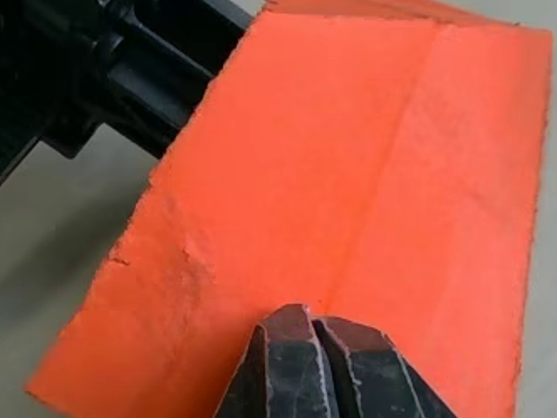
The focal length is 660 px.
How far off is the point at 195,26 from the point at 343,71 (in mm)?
32

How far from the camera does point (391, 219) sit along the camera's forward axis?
12.4 centimetres

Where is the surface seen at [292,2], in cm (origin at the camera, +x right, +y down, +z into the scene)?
(0.3, -4.6, 14.9)

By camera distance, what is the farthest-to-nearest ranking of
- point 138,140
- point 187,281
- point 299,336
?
point 138,140 > point 187,281 > point 299,336

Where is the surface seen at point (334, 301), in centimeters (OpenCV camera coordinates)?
(0.9, 1.6, 11.0)

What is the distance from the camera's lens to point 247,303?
107 mm

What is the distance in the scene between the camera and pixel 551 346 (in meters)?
0.129

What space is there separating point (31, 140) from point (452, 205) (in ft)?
0.266

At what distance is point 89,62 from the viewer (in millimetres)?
117

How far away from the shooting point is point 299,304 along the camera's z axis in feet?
0.324

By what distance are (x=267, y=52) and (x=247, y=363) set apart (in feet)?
0.249

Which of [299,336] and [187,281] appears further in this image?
[187,281]

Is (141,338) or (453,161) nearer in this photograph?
(141,338)

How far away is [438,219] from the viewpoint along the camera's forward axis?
127 mm

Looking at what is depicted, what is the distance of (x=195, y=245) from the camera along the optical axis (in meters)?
0.110

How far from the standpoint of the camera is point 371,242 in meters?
0.119

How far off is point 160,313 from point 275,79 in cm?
5.6

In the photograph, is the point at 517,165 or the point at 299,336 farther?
the point at 517,165

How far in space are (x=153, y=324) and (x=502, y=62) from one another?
0.105 meters

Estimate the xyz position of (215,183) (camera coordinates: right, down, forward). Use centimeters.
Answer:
(-1.1, -0.4, 11.8)

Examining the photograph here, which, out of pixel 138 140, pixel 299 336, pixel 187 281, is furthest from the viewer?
pixel 138 140

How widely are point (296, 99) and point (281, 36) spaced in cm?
1.7

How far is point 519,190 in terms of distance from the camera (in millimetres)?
138
